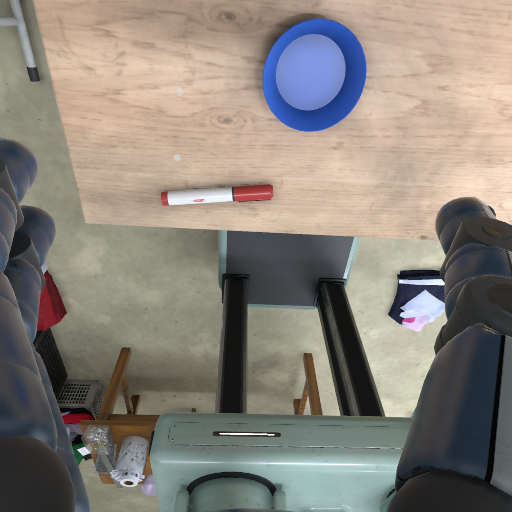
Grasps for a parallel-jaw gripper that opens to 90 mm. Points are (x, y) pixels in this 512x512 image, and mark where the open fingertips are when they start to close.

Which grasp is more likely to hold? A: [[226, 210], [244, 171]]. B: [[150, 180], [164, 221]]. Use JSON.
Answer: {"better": "A", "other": "slips"}

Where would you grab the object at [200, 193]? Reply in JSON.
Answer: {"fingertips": [[216, 178], [219, 206]]}

